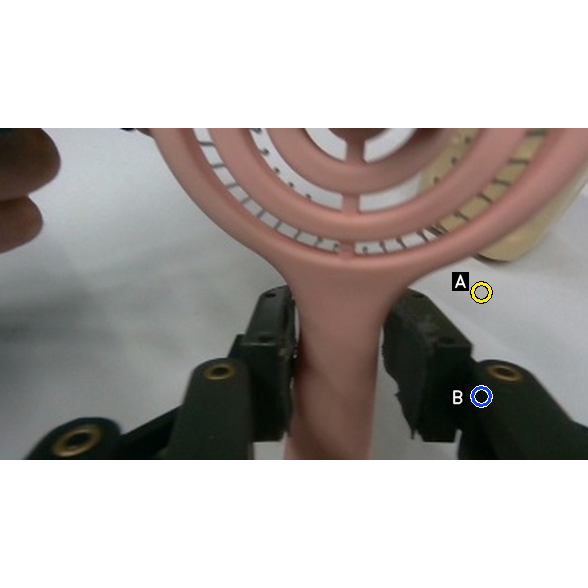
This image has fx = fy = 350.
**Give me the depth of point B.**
2.5 inches

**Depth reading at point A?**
8.4 inches

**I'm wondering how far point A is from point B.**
6.8 inches

